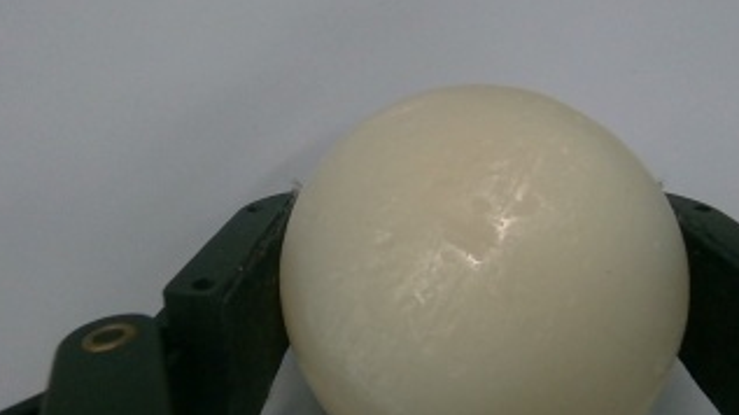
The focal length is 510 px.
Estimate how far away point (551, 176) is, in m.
0.071
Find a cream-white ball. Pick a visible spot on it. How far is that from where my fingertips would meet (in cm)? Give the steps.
Where the fingertips would meet: pixel (465, 225), depth ≈ 11.2 cm
Cream-white ball: pixel (486, 259), depth ≈ 6.7 cm
Forward = object depth - fingertip depth = 6.7 - 11.2 = -4.5 cm
Right of the fingertips ≈ -0.2 cm
Down from the fingertips ≈ 0.2 cm
Total distance = sqrt(forward^2 + right^2 + down^2) = sqrt((-4.5)^2 + (-0.2)^2 + 0.2^2) = 4.5 cm
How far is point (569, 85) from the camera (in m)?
0.130
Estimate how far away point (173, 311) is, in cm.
6.5
